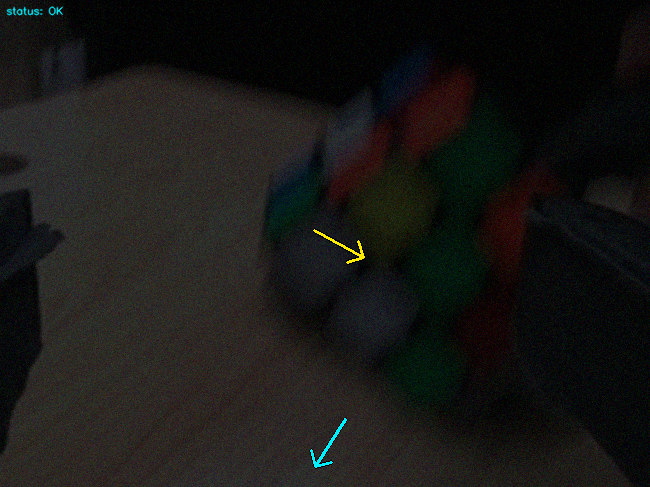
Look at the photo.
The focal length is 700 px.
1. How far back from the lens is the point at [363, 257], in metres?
0.300 m
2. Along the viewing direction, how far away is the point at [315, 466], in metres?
0.265 m
